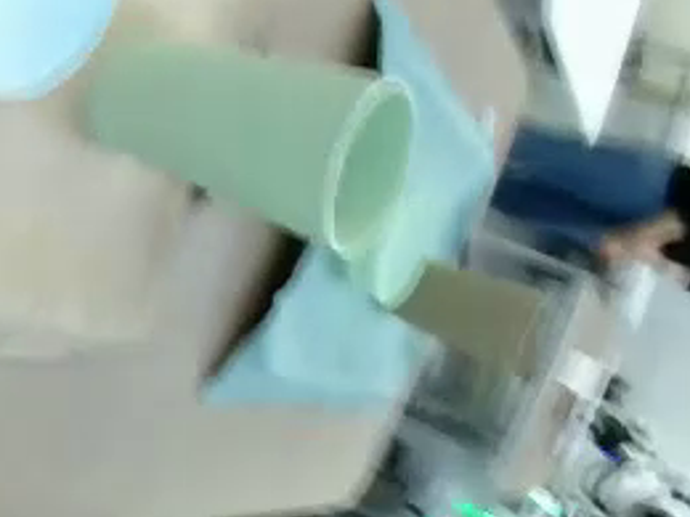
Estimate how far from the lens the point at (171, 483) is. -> roughly 75.9 cm
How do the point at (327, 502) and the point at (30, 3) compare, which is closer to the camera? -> the point at (30, 3)
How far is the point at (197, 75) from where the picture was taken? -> roughly 46.5 cm
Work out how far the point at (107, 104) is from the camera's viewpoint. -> roughly 47.9 cm
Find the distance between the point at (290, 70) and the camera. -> roughly 45.6 cm
